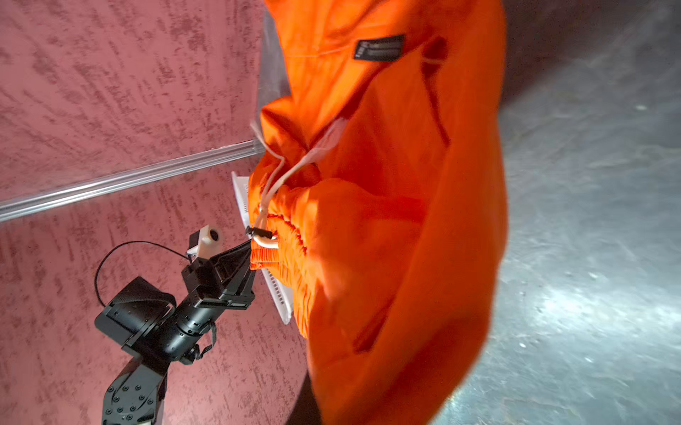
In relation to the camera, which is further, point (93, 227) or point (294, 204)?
point (93, 227)

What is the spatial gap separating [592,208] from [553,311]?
7.1cm

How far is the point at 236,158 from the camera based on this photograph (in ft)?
2.682

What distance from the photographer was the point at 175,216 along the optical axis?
726 millimetres

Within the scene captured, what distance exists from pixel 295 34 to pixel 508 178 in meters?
0.246

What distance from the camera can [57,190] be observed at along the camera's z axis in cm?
61.5

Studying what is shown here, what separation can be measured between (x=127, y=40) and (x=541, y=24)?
51.5cm

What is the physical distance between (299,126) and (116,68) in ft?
1.169

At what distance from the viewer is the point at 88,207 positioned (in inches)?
25.91

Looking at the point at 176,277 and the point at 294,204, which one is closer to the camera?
the point at 294,204

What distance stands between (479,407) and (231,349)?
67.0 cm

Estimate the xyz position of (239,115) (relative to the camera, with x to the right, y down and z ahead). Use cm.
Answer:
(-27.0, -24.0, 67.0)

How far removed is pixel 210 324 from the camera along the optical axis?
36.1 cm

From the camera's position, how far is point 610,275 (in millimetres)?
124

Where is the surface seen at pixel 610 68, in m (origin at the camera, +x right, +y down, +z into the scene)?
(0.118, -0.056, 0.103)

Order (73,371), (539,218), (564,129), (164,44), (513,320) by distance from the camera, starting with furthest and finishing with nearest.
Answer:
(73,371), (164,44), (513,320), (539,218), (564,129)

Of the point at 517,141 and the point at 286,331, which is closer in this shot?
the point at 517,141

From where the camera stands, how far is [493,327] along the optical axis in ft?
0.649

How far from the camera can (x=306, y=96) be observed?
11.01 inches

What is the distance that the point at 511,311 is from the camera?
0.179m

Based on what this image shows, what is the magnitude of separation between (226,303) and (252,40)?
1.483ft

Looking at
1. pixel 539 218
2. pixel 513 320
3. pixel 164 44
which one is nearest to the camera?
pixel 539 218

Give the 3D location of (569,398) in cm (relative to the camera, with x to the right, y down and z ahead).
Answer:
(15.9, 12.2, 16.2)
